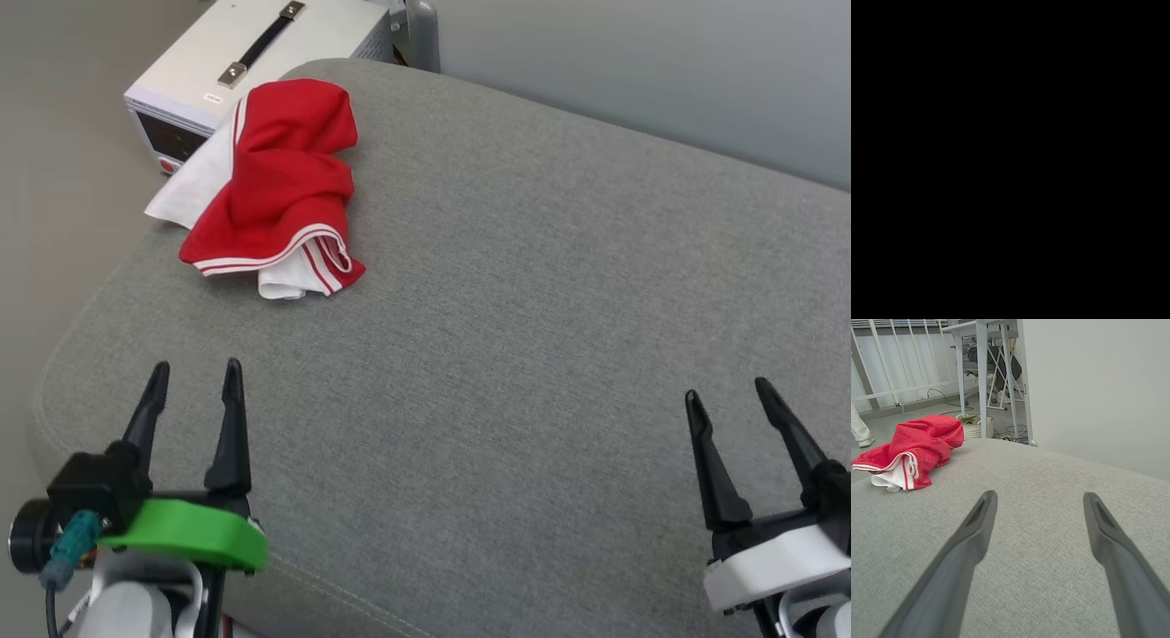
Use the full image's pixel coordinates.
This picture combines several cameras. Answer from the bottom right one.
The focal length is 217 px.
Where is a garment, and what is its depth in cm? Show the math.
Position in the image: (911, 445)
Edge pixels: (875, 485), (958, 419)
Span in pixels = sqrt((958 - 875)^2 + (485 - 419)^2) = 106 px
Physical span: about 20.9 cm
Distance = focal length * physical span / span in pixels = 217 * 20.9 / 106 = 42.8 cm
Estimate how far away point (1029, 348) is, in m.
0.69
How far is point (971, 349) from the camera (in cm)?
225.8
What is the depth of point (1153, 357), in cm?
46.6
